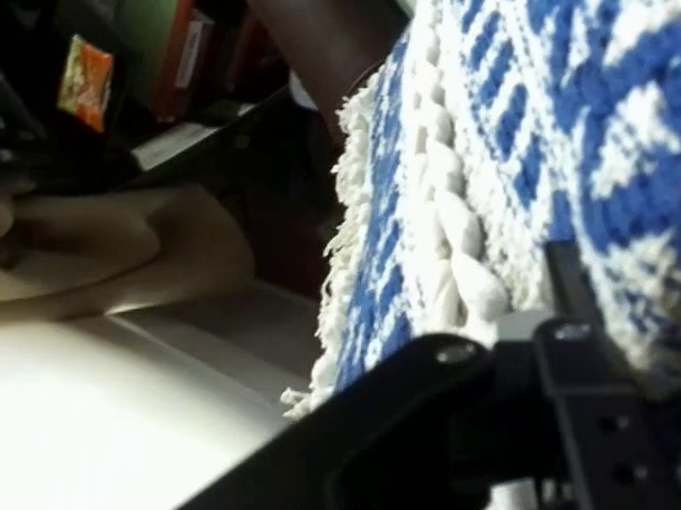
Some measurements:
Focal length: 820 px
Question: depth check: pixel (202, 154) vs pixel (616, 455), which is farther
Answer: Pixel (202, 154).

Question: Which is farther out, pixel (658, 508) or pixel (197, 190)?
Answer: Pixel (197, 190).

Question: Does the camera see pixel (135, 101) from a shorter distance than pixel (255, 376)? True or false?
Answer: False.

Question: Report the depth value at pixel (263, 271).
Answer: 1.67 m.

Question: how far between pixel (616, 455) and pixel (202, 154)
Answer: 1.43 m.

